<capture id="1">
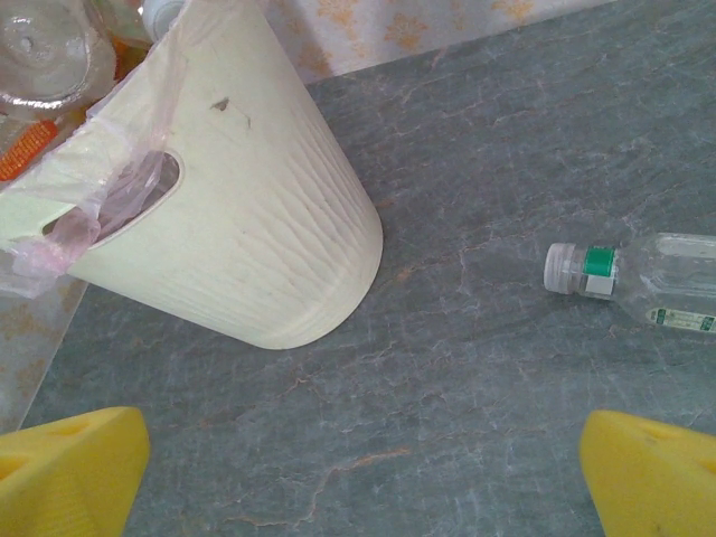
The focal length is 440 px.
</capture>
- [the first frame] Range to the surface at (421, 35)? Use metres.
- 0.581 metres
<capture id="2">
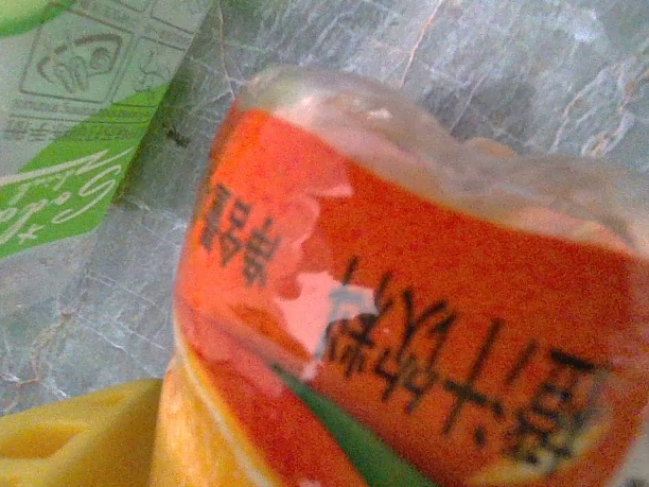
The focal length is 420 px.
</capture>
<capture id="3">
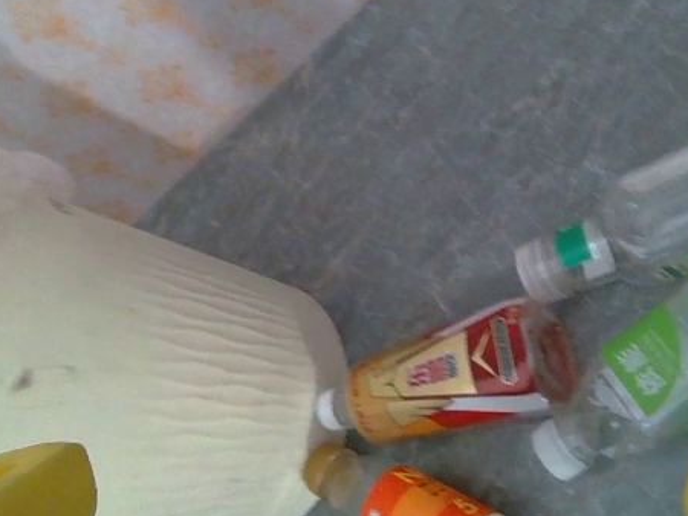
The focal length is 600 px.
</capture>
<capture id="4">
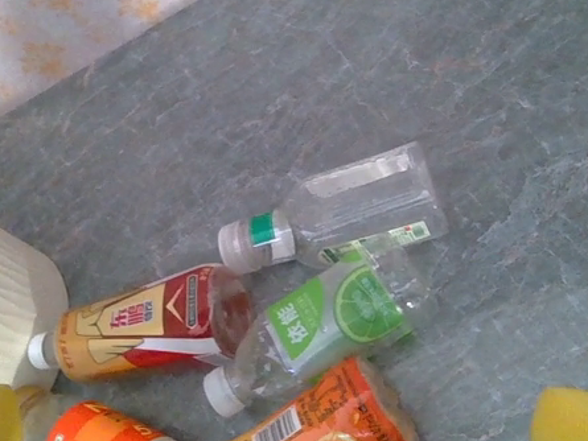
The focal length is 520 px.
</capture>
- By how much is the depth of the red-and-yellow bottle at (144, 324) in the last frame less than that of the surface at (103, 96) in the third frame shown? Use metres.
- 0.270 metres
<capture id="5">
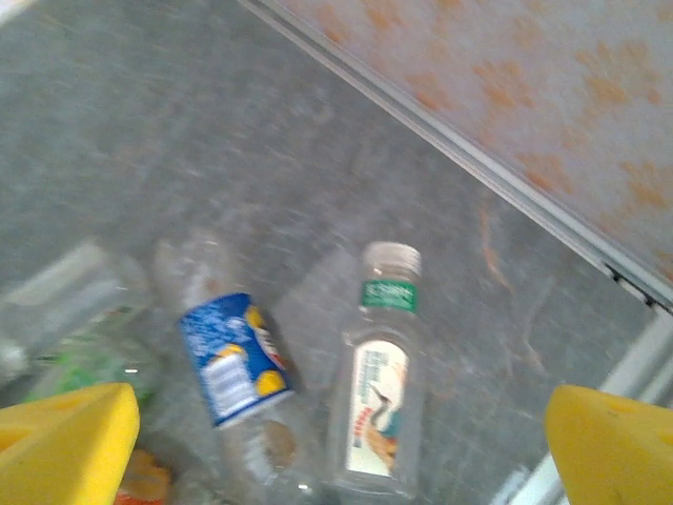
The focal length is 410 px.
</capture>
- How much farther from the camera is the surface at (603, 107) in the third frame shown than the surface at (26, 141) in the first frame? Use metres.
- 0.121 metres
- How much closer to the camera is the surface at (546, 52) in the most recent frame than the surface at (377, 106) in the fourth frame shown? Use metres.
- 0.160 metres
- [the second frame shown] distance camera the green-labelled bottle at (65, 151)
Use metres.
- 0.071 metres
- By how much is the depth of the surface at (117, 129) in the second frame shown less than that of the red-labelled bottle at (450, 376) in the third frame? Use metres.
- 0.273 metres
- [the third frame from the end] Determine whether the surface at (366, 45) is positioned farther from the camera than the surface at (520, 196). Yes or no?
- Yes
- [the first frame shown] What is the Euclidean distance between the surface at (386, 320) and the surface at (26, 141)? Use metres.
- 0.315 metres
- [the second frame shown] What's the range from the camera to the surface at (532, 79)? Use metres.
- 0.076 metres
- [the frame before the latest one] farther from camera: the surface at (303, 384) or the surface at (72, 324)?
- The surface at (72, 324)
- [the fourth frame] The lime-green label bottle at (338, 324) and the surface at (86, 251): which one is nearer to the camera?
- The lime-green label bottle at (338, 324)
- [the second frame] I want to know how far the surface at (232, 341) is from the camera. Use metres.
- 0.064 metres
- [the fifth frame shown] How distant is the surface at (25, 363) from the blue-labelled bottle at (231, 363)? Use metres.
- 0.164 metres
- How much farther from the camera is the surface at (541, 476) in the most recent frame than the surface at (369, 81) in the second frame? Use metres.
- 0.196 metres
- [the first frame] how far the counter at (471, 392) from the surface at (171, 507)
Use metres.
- 0.326 metres
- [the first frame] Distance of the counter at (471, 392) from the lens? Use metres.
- 0.367 metres
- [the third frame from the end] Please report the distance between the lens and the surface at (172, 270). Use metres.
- 0.393 metres
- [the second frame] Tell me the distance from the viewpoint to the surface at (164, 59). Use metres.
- 0.078 metres
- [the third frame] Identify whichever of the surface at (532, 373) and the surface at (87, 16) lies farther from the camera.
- The surface at (87, 16)
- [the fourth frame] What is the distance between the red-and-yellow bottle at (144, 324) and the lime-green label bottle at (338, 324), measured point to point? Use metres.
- 0.138 metres
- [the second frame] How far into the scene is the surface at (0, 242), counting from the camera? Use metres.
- 0.073 metres
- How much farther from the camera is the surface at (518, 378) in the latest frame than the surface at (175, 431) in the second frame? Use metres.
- 0.237 metres
